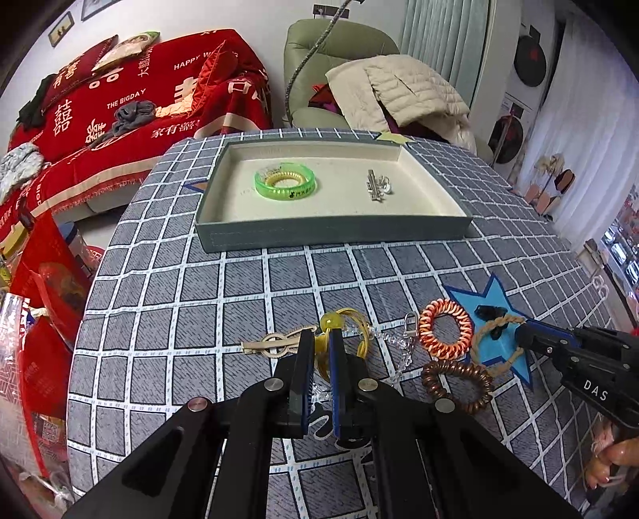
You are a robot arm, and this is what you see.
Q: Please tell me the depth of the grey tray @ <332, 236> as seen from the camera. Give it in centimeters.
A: 22.9cm.
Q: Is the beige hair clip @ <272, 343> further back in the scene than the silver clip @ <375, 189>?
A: No.
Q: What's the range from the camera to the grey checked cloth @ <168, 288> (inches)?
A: The grey checked cloth @ <168, 288> sits about 7.3in away.
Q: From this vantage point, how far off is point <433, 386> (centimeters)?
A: I'd estimate 14.0cm.
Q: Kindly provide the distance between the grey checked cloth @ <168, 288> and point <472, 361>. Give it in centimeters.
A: Around 26.3cm.
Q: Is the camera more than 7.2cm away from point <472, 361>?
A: Yes.
